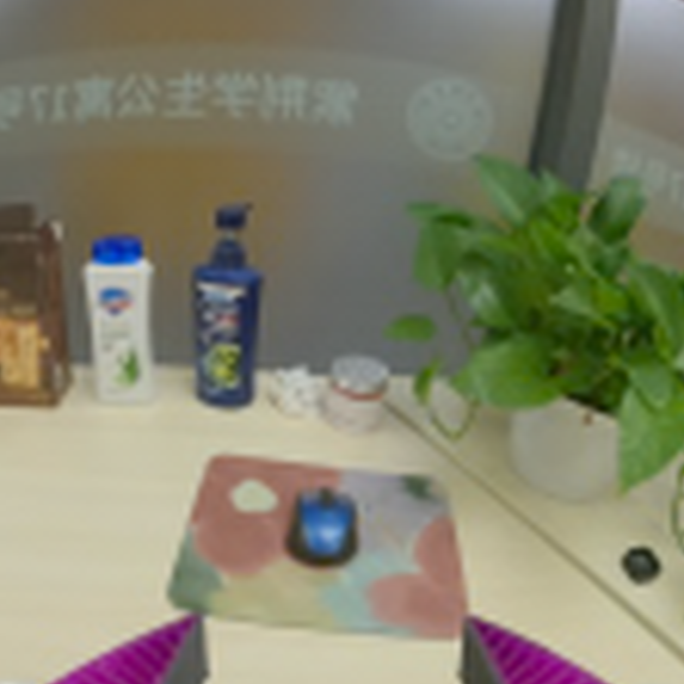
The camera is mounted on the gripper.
Could you estimate how far pixel (366, 323) is from the camera?
A) 47 centimetres
B) 83 centimetres
B)
Could you estimate how far pixel (637, 83) is from the camera?
A) 22 centimetres
B) 38 centimetres
C) 12 centimetres
D) 67 centimetres
D)
Could you estimate how far pixel (292, 52) is from the camera?
A) 64 centimetres
B) 37 centimetres
A)
Could you estimate how far pixel (169, 206) is from the camera?
A) 45 centimetres
B) 72 centimetres
C) 28 centimetres
B)
Could you estimate how far pixel (662, 274) is from the camera?
A) 19 centimetres
B) 40 centimetres
B)
Could you estimate how far pixel (200, 138) is from the camera?
A) 69 centimetres
B) 45 centimetres
A)
camera to pixel (138, 409) distance pls
A) 271 centimetres
B) 565 centimetres
C) 62 centimetres
D) 130 centimetres
C)
